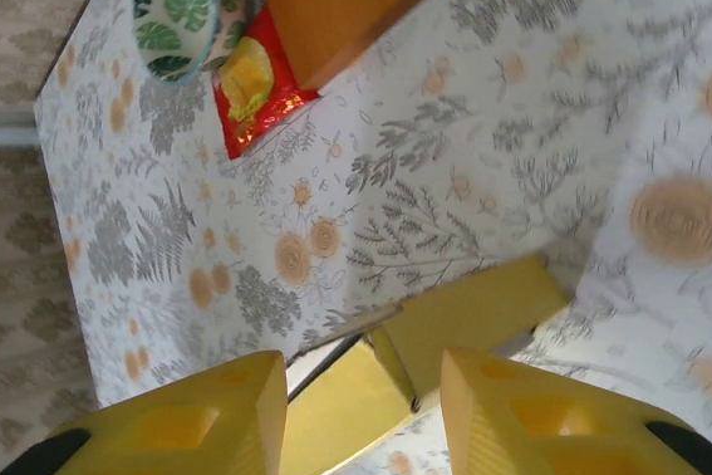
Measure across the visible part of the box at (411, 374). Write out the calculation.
Real span ≈ 3.0 cm
Opposite edges: (379, 324), (432, 405)
Span in the image = √((432 − 379)² + (405 − 324)²) = 97 px
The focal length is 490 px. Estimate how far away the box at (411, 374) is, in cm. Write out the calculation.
Distance from the camera = focal length × real span ÷ span in the image = 490 × 3.0 ÷ 97 = 15.2 cm
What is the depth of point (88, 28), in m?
0.60
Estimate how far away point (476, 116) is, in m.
0.27
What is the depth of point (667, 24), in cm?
20.7
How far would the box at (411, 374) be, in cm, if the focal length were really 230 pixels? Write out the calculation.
Distance from the camera = focal length × real span ÷ span in the image = 230 × 3.0 ÷ 97 = 7.1 cm
